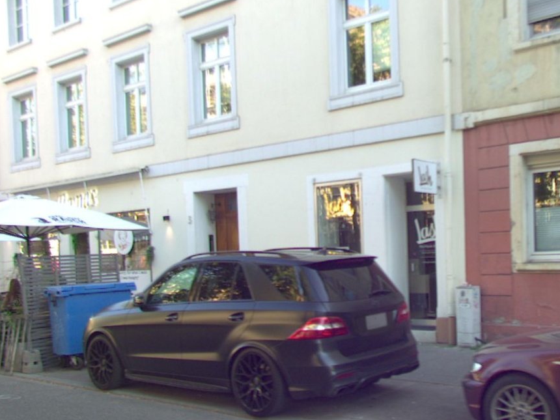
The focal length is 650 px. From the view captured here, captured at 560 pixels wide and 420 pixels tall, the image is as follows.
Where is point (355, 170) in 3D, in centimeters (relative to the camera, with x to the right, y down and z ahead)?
(138, -68, 1167)

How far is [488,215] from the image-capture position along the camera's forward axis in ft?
32.6

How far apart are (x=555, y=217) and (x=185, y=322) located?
227 inches

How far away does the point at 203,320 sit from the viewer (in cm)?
728

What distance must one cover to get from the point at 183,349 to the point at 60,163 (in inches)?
470

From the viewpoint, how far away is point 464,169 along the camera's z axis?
10.3 m

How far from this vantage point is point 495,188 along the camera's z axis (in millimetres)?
9866

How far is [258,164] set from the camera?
13287 millimetres

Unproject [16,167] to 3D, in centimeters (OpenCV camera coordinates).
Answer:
(-745, -113, 1957)

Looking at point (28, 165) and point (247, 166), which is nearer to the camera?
point (247, 166)

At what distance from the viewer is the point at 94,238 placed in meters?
17.0

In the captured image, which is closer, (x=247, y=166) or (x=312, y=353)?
(x=312, y=353)

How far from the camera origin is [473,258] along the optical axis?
10.1 m

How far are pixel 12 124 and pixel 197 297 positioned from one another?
14485 millimetres

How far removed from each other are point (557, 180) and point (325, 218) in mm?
4473

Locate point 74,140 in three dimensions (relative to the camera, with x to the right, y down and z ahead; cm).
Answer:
(-546, -176, 1833)

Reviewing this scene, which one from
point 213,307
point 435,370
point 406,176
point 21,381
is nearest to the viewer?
point 213,307

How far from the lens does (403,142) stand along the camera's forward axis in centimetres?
1104

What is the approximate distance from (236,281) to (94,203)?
10658 mm

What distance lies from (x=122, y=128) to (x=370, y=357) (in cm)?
1169

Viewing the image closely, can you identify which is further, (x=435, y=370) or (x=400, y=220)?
(x=400, y=220)

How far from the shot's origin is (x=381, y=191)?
1134 cm

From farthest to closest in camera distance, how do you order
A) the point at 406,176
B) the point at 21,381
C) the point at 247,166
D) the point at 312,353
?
the point at 247,166 > the point at 406,176 > the point at 21,381 > the point at 312,353
